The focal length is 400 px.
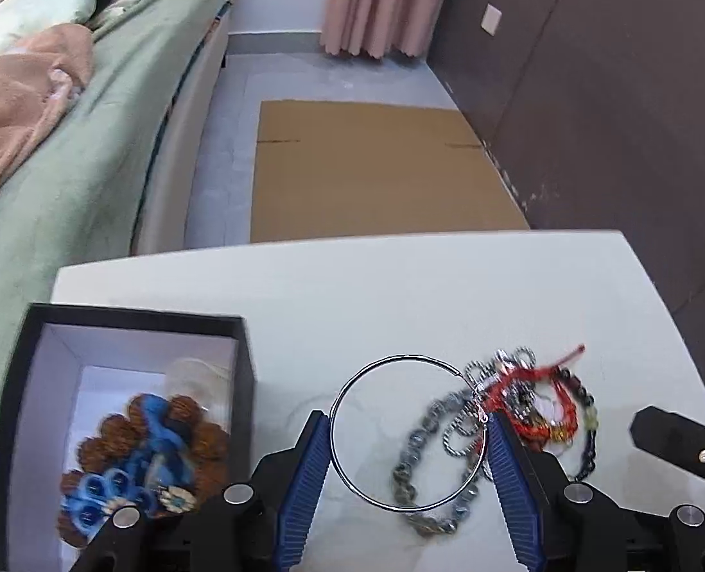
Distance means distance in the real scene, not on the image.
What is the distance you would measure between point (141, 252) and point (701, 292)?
2.758 feet

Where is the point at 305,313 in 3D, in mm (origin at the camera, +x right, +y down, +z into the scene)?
(-26, 15, 215)

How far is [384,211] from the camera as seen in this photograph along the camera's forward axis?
0.92 m

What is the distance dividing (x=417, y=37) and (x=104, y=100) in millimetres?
1374

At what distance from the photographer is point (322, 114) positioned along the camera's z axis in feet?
3.77

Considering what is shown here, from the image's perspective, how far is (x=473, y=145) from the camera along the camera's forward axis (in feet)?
3.77

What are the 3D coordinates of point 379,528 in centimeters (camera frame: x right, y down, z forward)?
(0.9, 10.8, 15.3)

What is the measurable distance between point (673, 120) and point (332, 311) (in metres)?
0.71

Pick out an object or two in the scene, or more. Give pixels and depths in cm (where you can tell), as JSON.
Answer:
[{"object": "thin silver bangle", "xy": [365, 370]}, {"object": "black box", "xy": [27, 371]}, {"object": "dark wall", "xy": [695, 70], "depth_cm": 40.9}, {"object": "white table", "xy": [342, 288], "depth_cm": 22.8}]

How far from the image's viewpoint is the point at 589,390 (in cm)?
20.3

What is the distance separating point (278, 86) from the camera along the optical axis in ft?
4.09

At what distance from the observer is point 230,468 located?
114mm

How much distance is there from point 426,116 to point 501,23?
412 mm

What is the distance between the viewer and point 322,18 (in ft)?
4.43

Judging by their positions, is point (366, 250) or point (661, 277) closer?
point (366, 250)

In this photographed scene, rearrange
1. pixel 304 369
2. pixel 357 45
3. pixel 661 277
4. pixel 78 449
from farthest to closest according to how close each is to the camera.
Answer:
1. pixel 357 45
2. pixel 661 277
3. pixel 304 369
4. pixel 78 449

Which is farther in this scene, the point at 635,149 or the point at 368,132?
the point at 368,132

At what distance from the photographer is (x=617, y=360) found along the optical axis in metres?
0.22
